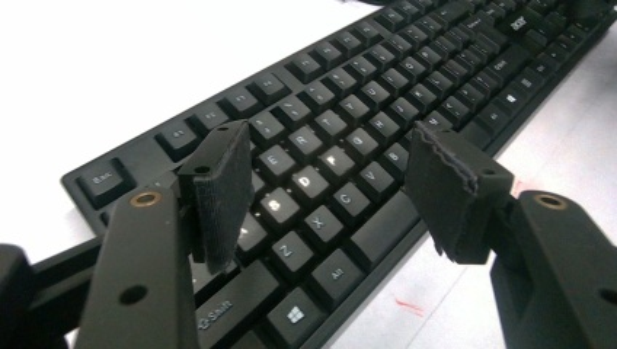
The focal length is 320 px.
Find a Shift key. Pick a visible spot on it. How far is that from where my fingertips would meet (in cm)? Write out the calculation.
Where the fingertips would meet: pixel (322, 160), depth ≈ 10.8 cm
Shift key: pixel (226, 316), depth ≈ 11.8 cm
Ahead = object depth - fingertip depth = 11.8 - 10.8 = 1.0 cm
Right of the fingertips ≈ -3.6 cm
Down from the fingertips ≈ 5.8 cm
Straight-line distance = sqrt(ahead^2 + right^2 + down^2) = sqrt(1.0^2 + (-3.6)^2 + 5.8^2) = 6.9 cm
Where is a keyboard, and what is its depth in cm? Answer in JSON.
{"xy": [454, 64], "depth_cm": 20.8}
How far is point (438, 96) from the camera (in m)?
0.195
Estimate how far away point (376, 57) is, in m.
0.200
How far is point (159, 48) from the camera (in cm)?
20.9
